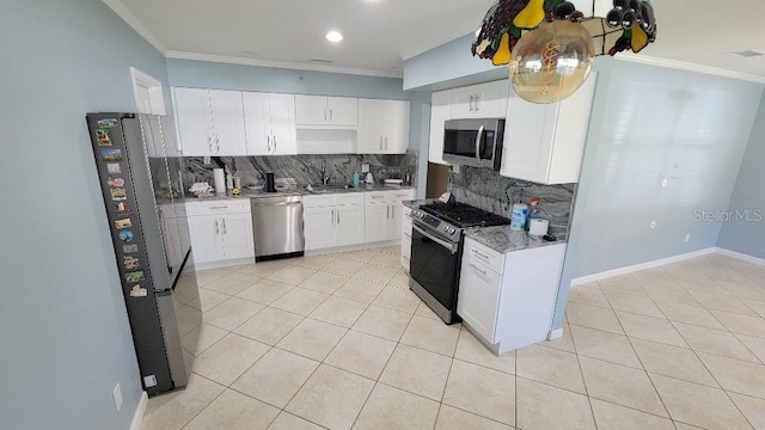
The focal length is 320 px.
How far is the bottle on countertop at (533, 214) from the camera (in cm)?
275.0
